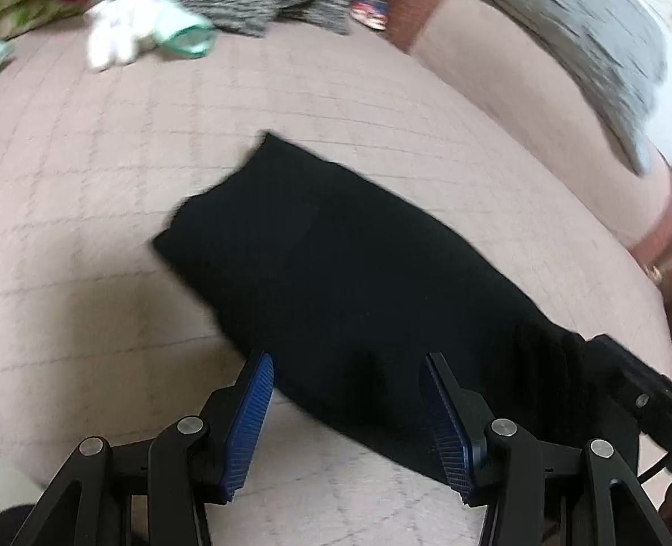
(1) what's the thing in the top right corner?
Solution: a grey cushion or pillow
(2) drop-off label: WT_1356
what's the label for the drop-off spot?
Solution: the drop-off label is WT_1356.
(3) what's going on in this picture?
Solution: a robot gripper is held over a piece of black fabric lying on a pale pinkish surface with a grid-like pattern, with a few other items around the edges.
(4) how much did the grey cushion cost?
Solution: can't tell from the photo
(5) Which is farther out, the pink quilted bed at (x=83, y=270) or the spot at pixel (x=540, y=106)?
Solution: The spot at pixel (x=540, y=106).
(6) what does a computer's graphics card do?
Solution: it handles the work of drawing images and video for the screen.
